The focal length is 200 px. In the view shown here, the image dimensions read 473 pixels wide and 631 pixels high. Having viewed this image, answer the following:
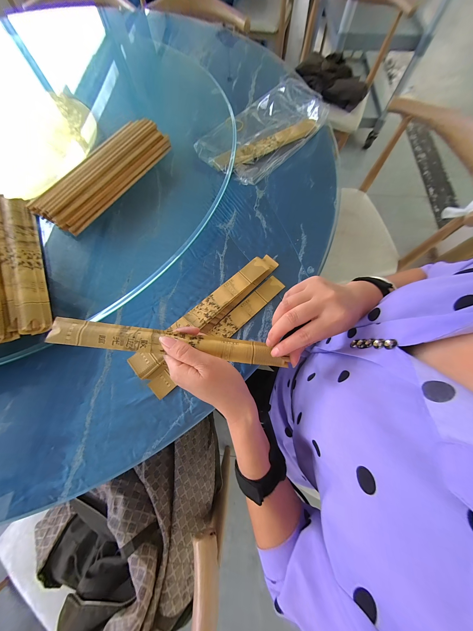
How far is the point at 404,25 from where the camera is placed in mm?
1027

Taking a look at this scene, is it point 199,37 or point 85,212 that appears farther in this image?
point 199,37

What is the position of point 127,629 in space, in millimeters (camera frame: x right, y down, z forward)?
(-171, 495, 321)

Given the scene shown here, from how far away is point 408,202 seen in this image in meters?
1.389

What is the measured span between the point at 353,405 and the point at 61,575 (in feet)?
2.396

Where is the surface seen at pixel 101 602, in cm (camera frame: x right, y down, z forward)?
(-23.9, 50.6, 35.9)

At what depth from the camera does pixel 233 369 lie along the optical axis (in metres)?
0.224

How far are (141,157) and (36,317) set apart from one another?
0.338 metres

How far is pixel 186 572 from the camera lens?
0.390 m

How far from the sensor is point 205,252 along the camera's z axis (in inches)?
14.99

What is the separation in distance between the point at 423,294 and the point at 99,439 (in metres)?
0.431

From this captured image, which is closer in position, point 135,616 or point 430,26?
point 135,616

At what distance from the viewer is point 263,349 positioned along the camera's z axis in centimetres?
24.9

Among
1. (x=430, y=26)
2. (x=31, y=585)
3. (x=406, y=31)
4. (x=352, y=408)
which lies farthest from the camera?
(x=406, y=31)

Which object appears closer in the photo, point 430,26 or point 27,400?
point 27,400

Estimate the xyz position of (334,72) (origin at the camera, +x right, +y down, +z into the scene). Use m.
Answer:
(0.460, -1.148, 0.962)

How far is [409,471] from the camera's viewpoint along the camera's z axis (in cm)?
13.9

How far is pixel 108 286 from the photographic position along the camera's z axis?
35.1 cm

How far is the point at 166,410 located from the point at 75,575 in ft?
1.618

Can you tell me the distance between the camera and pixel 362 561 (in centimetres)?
15.4

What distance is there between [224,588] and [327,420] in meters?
1.047

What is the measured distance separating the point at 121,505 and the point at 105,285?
43.0 cm

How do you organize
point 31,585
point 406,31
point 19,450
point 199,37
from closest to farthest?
point 19,450, point 31,585, point 199,37, point 406,31
